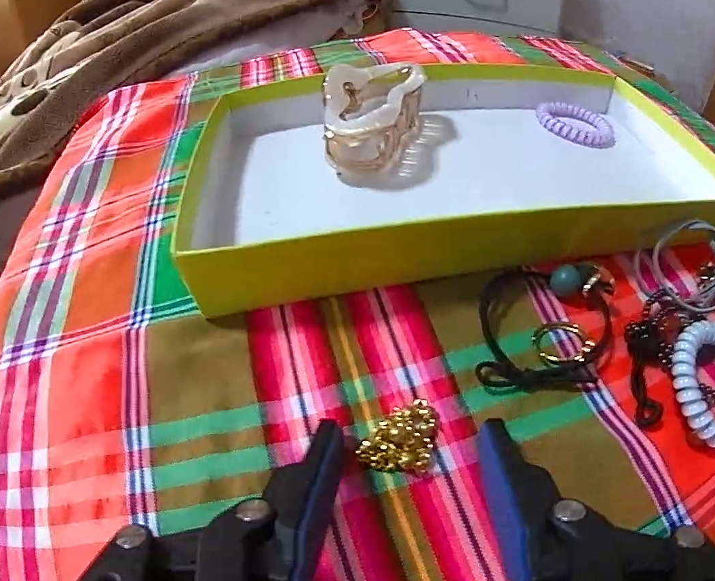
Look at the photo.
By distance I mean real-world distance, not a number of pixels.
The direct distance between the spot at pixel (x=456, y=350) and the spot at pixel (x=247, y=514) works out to 9cm.
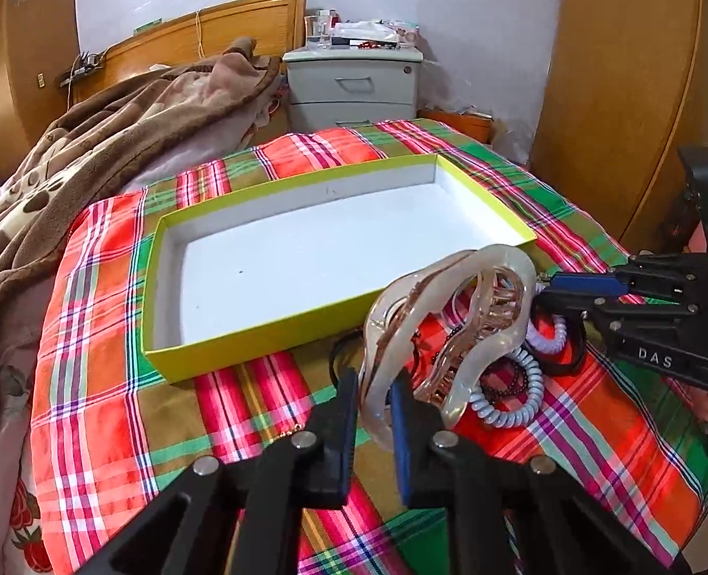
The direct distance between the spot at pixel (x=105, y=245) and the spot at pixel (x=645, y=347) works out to 44cm.
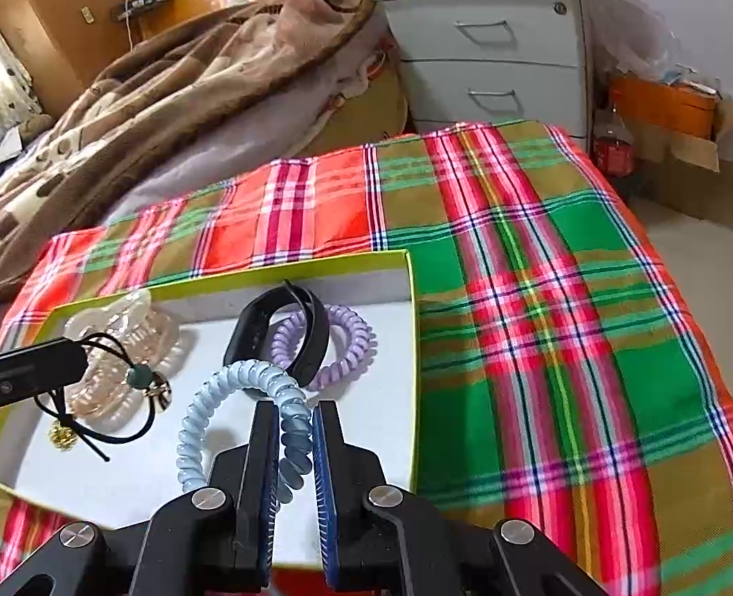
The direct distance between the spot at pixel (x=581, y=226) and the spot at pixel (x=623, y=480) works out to 15cm.
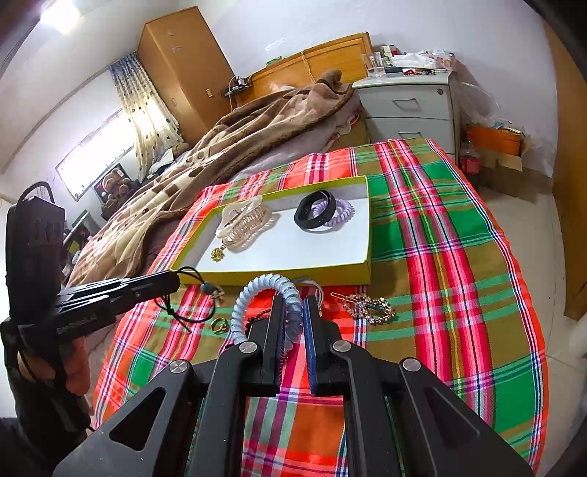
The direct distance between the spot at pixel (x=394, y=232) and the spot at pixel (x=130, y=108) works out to 291cm.
